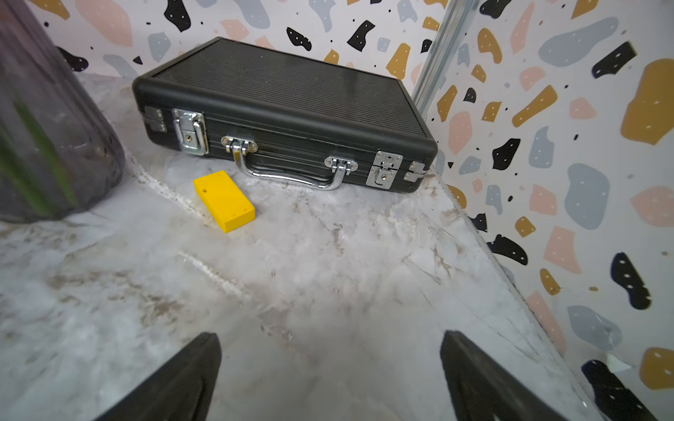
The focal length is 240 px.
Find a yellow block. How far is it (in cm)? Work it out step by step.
Location: (224, 200)
Endpoints: (208, 210), (239, 189)
Size in pixels = sqrt((239 - 208)^2 + (210 - 189)^2) = 37 px
Actual size ≈ 3.2 cm
Distance = focal length * actual size / size in pixels = 240 * 3.2 / 37 = 20.8 cm
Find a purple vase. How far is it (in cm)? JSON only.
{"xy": [54, 146], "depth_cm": 15.4}
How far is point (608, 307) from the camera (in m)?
0.23
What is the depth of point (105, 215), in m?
0.19
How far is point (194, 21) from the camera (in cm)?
34.3
